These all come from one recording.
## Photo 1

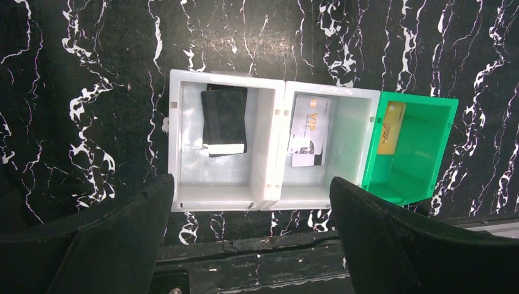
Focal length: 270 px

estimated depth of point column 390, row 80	40.1 centimetres
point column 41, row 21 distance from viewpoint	28.7 centimetres
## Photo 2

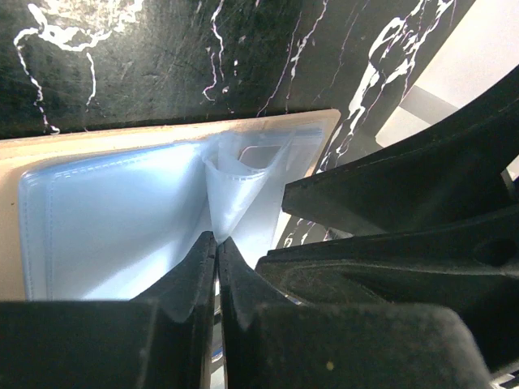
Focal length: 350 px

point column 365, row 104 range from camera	19.9 centimetres
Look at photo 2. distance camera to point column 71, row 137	8.8 centimetres
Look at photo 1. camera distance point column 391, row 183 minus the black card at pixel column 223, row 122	8.2 centimetres
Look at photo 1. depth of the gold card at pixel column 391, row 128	41.9 centimetres
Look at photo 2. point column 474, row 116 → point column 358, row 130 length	8.4 centimetres
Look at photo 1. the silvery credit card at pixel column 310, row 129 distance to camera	39.0 centimetres
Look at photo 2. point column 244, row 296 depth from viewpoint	8.1 centimetres
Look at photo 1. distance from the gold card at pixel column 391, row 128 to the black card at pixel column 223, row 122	26.6 centimetres
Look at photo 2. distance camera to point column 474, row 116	13.5 centimetres
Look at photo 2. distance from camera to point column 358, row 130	21.5 centimetres
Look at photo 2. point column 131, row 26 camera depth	8.2 centimetres
